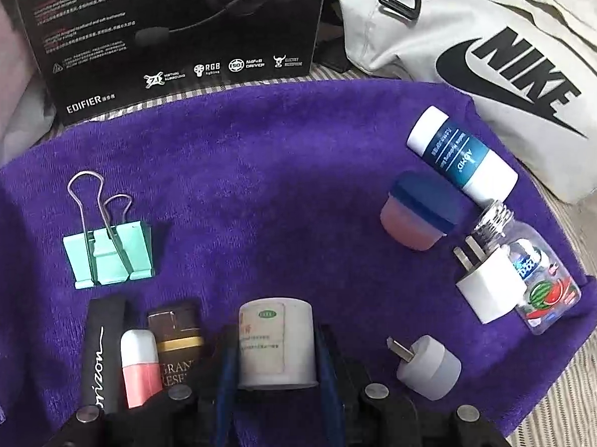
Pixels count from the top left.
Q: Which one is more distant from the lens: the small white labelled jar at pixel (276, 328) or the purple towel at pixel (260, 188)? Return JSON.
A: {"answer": "purple towel"}
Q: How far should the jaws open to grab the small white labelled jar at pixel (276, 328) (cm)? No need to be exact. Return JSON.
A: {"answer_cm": 3}
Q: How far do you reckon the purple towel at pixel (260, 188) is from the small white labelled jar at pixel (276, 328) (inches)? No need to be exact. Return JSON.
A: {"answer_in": 3}
